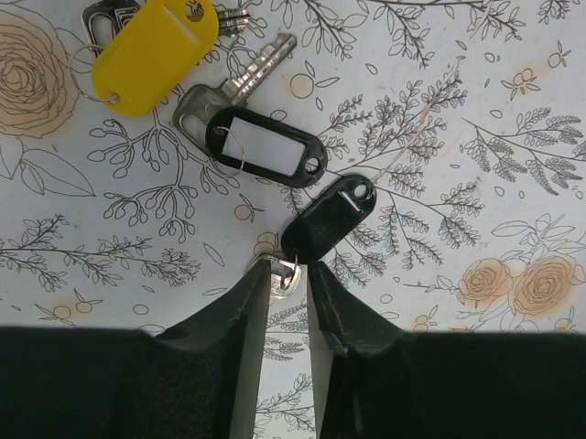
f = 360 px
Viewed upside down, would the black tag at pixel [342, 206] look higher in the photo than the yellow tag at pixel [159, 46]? yes
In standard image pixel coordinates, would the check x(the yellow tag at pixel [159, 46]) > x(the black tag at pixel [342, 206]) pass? no
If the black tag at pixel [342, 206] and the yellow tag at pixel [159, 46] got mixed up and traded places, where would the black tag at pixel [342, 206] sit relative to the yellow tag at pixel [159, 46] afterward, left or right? left
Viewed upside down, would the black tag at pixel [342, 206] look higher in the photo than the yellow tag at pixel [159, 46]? yes
